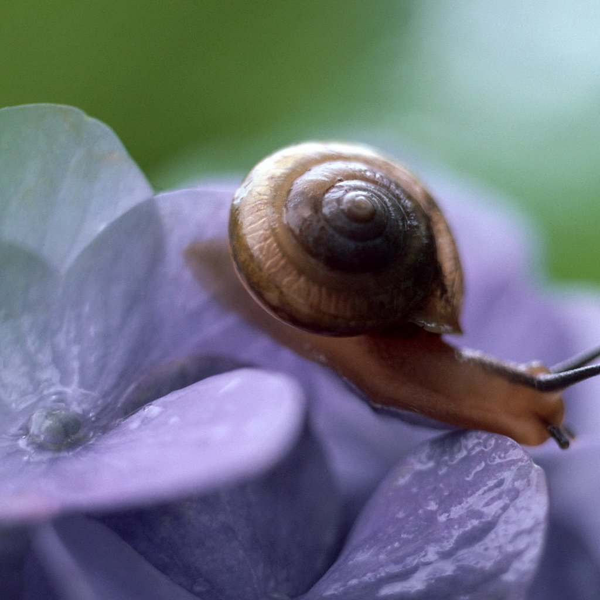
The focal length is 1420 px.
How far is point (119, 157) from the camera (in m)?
0.079
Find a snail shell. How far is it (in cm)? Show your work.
Location: (344, 244)
Opposite edges: (234, 195), (461, 296)
Size in pixels = √((461 - 234)² + (296 - 195)²) = 248 px
Actual size ≈ 1.4 cm
Depth = focal length × actual size / size in pixels = 1420 × 1.4 / 248 = 8.0 cm
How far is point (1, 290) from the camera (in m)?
0.076
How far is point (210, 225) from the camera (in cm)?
8.4
